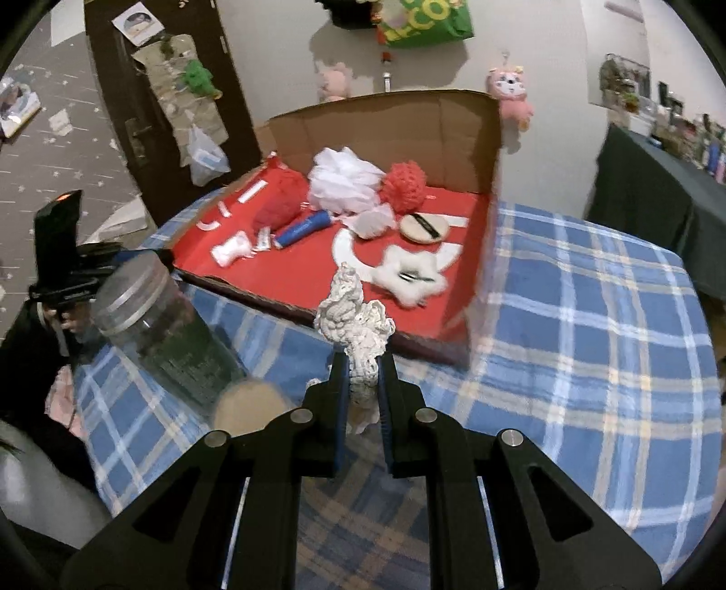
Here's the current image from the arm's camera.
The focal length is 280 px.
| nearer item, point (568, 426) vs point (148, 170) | point (568, 426) |
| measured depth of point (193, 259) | 32.5 cm |
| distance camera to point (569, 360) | 15.7 cm |
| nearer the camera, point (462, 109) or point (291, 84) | point (462, 109) |
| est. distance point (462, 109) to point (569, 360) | 28.6 cm |
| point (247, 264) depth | 32.1 cm |
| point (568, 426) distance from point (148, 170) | 155.9 cm |
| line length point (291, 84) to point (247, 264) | 134.8 cm |
